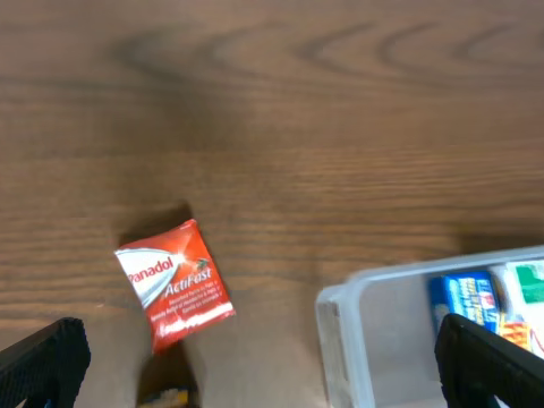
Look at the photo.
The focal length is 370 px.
Work out how far left or right the red packet is from the claw. I need it in centimetres. 6.6 to the left
Looking at this photo, what's the depth of the red packet (centimetres)? Just the number. 29.0
